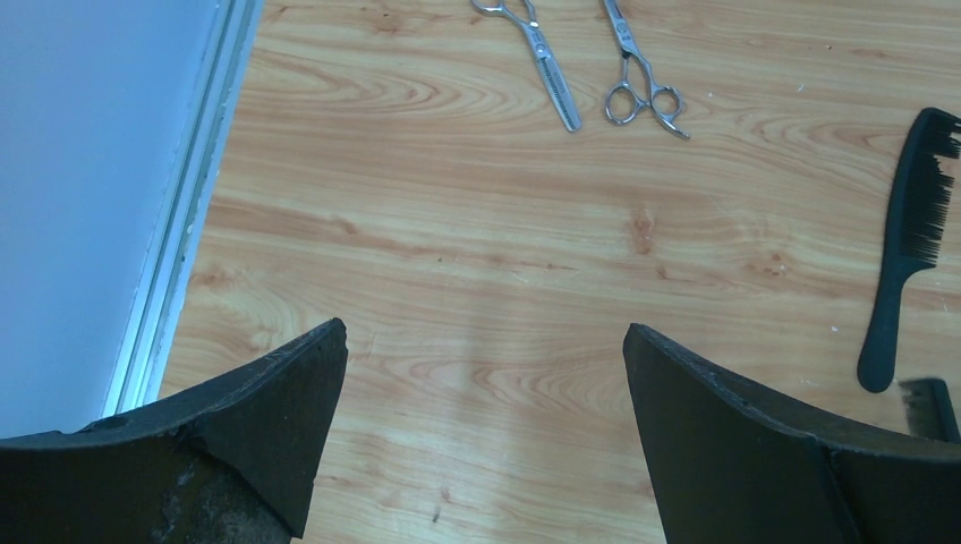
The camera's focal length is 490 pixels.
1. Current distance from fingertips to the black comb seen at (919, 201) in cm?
35.3 centimeters.
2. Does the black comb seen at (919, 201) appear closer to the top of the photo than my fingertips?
Yes.
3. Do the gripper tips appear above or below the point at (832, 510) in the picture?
Above.
